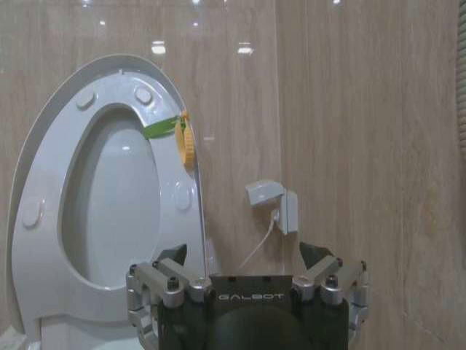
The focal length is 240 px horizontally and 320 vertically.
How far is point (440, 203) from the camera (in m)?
0.27
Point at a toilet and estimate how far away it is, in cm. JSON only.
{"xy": [105, 196], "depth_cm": 52.7}
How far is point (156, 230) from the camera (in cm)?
52.5
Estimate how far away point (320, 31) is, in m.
0.53
